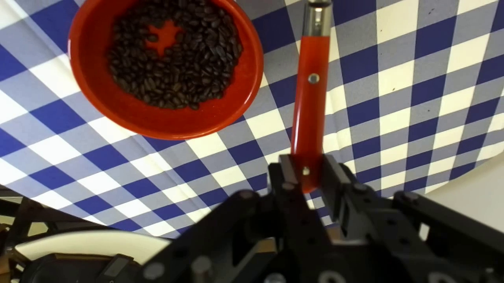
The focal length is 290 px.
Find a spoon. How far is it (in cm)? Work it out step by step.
Location: (309, 102)
Edge pixels: (295, 95), (325, 97)
Span in pixels = √((325 − 295)² + (97 − 95)²) = 30 px
Real span ≈ 1.6 cm
Depth = focal length × real span / span in pixels = 290 × 1.6 / 30 = 15.5 cm
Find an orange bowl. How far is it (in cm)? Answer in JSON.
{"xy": [158, 122], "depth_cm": 30.9}
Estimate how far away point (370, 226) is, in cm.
9.8
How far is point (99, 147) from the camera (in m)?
0.378
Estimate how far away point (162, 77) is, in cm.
29.7
